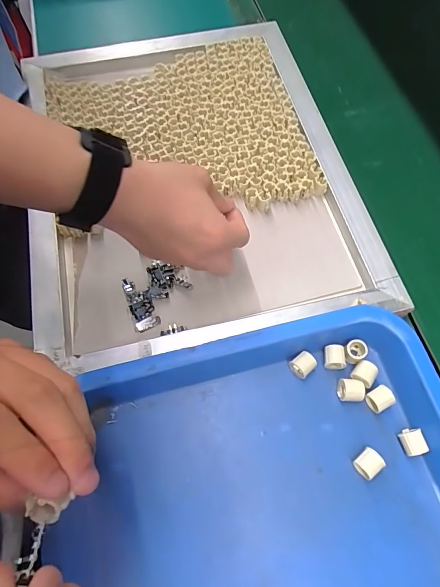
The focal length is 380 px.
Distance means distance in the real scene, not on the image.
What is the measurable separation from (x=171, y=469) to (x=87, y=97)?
46.0 cm

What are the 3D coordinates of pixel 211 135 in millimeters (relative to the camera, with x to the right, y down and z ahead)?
(-10, -194, 469)

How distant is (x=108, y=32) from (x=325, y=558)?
0.86 m

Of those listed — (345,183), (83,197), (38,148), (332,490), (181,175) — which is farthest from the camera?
(345,183)

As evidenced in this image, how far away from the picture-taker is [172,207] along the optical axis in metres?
0.29

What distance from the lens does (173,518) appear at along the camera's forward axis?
0.32 meters

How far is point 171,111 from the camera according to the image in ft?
1.60

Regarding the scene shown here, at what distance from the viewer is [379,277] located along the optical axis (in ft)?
1.27

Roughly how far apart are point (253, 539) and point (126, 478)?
4.62 inches

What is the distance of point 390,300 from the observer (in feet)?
1.25

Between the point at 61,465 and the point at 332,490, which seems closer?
the point at 61,465

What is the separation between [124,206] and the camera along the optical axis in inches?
10.62

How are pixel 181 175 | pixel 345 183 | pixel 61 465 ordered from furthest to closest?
pixel 345 183 > pixel 181 175 > pixel 61 465

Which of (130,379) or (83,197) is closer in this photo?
(83,197)

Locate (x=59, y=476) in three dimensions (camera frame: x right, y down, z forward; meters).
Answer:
(-0.071, 0.081, 0.169)

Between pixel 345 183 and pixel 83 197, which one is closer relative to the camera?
pixel 83 197

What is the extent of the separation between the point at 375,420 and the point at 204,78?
0.46m

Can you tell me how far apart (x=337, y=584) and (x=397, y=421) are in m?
0.14

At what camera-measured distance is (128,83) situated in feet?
1.65

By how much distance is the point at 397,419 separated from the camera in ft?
1.14

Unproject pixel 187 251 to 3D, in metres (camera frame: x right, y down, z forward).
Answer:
(-0.027, -0.035, 0.314)

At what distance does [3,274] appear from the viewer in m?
0.49

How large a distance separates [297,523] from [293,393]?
0.10 meters
